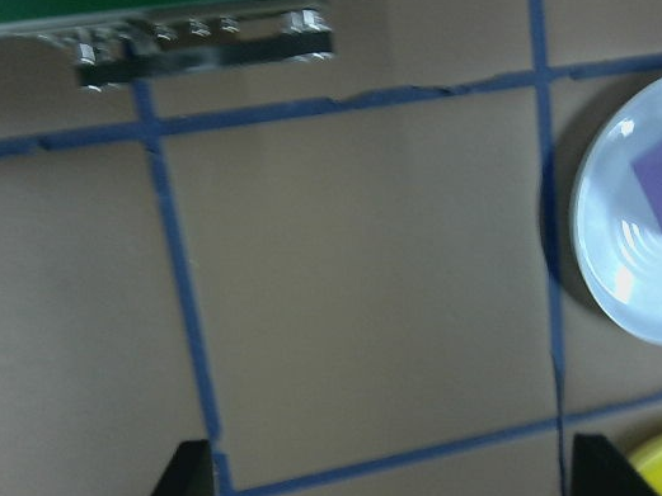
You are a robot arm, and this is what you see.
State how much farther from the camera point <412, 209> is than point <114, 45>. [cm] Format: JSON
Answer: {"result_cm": 9.2}
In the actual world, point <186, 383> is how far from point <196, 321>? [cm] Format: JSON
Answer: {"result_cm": 4.2}
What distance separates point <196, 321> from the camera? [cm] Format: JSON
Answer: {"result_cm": 36.8}
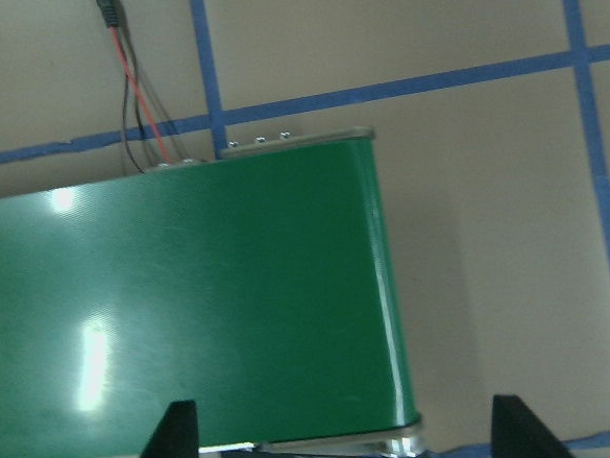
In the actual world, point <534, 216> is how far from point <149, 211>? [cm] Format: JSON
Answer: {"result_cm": 23.4}
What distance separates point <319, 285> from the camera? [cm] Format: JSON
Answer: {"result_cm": 25.2}
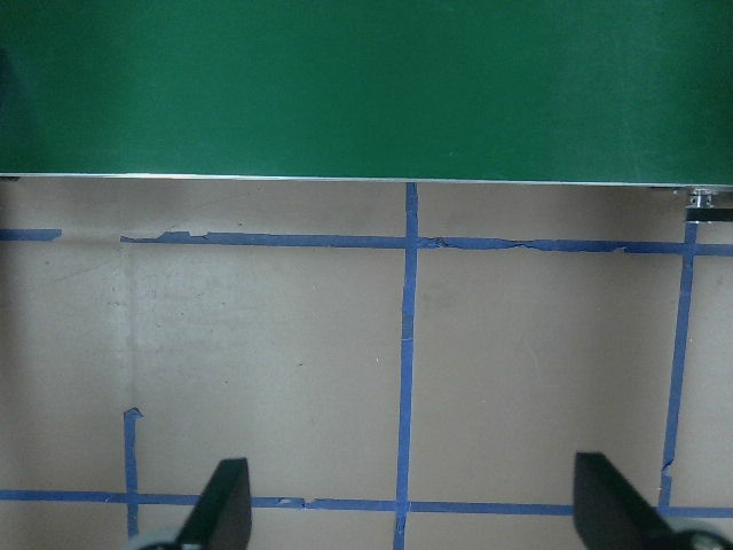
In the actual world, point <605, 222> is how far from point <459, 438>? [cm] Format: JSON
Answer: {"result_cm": 22.9}
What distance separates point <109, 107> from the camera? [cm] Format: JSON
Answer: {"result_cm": 37.7}
